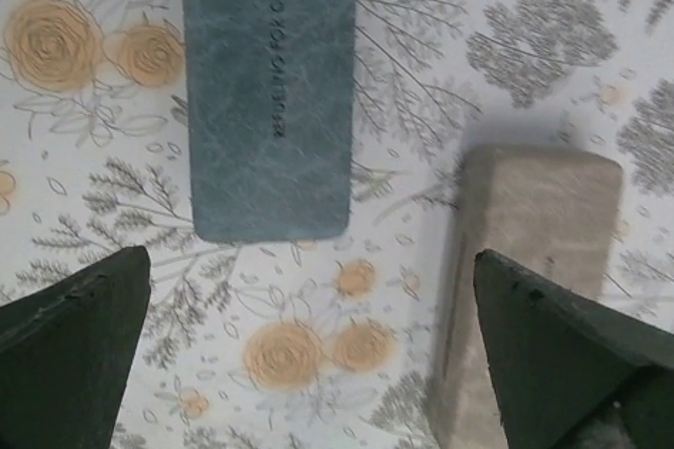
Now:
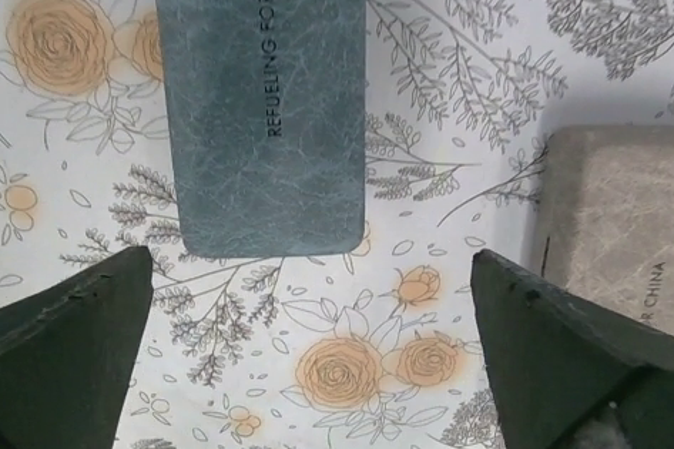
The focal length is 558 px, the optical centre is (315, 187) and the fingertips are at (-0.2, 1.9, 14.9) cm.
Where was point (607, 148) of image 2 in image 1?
[511, 160]
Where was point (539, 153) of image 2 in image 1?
[458, 166]
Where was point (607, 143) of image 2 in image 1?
[512, 156]
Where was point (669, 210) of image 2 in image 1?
[557, 212]
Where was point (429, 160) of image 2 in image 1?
[368, 167]
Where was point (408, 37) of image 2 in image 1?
[355, 63]
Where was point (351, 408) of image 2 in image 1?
[291, 390]
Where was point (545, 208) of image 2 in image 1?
[463, 212]
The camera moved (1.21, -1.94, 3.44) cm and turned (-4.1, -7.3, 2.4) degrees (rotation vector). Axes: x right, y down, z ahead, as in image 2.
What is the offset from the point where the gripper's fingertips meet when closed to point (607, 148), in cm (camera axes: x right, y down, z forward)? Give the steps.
Same point in image 1: (511, 160)
Lens distortion: small
Corrected for the turn = (511, 160) rotated by (4.1, 7.3, -2.4) degrees = (594, 107)
Parallax in y = 107 − 148 = -41 px
Pixels from centre = 107 − 187 = -80 px
Depth = (focal length × move down − pixels from centre × move ahead) / parallax = (558 × (-1.94) − (-80) × 3.44) / (-41) = (-1082.52 − (-275.2)) / (-41) = -807.32 / (-41) = 19.7 cm
Right of the camera = (x − centre x) × depth / focal length = (607 − 315) × 19.7 / 558 = 10.3 cm
Down from the camera = (y − centre y) × depth / focal length = (148 − 187) × 19.7 / 558 = -1.4 cm
Offset = (right, down, depth) − fingertips = (10.3, -1.4, 19.7) − (-0.2, 1.9, 14.9) = (10.5, -3.3, 4.8) cm
Would closing now pinch that exact spot? no
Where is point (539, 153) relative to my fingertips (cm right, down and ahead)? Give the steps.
Same point in image 1: (458, 166)
Lens distortion: small
Corrected for the turn = (458, 166) rotated by (4.1, 7.3, -2.4) degrees = (536, 116)
Parallax in y = 116 − 153 = -37 px
Pixels from centre = 116 − 187 = -71 px
Depth = (focal length × move down − pixels from centre × move ahead) / parallax = (558 × (-1.94) − (-71) × 3.44) / (-37) = (-1082.52 − (-244.24)) / (-37) = -838.28 / (-37) = 22.7 cm
Right of the camera = (x − centre x) × depth / focal length = (539 − 315) × 22.7 / 558 = 9.1 cm
Down from the camera = (y − centre y) × depth / focal length = (153 − 187) × 22.7 / 558 = -1.4 cm
Offset = (right, down, depth) − fingertips = (9.1, -1.4, 22.7) − (-0.2, 1.9, 14.9) = (9.3, -3.3, 7.8) cm
Would closing now pinch that exact spot? no
